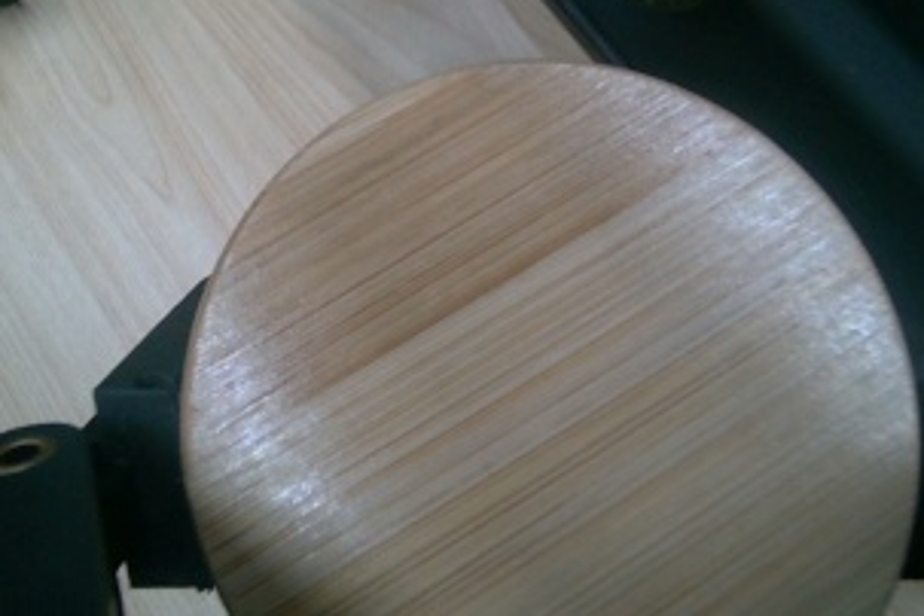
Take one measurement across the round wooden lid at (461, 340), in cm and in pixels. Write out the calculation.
Actual span ≈ 7.5 cm
Edge pixels: (190, 340), (901, 340)
Span in the image = 901 - 190 = 711 px
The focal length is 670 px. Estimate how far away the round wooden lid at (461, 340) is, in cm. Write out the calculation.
Distance from the camera = focal length * actual span / span in the image = 670 * 7.5 / 711 = 7.1 cm
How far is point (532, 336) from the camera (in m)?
0.068
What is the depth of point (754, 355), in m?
0.069
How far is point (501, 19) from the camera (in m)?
0.260
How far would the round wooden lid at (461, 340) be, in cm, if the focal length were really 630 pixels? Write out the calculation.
Distance from the camera = focal length * actual span / span in the image = 630 * 7.5 / 711 = 6.6 cm
